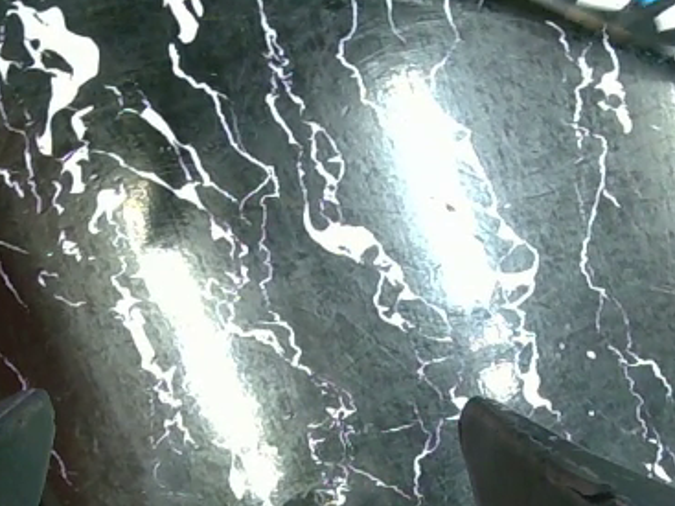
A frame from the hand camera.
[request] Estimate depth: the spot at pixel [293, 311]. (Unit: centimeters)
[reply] 32.0 cm
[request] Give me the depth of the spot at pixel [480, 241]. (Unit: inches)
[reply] 12.8 in
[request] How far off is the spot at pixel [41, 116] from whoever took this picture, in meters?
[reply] 0.289 m
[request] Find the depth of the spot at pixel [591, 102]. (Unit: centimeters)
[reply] 32.0 cm
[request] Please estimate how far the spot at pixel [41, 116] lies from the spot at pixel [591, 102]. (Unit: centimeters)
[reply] 22.9 cm
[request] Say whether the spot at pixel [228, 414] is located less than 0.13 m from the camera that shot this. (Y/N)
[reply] N
